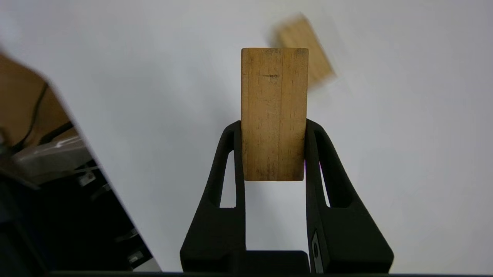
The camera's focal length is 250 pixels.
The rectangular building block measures 3 centimeters across.
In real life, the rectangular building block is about 6 centimeters long.
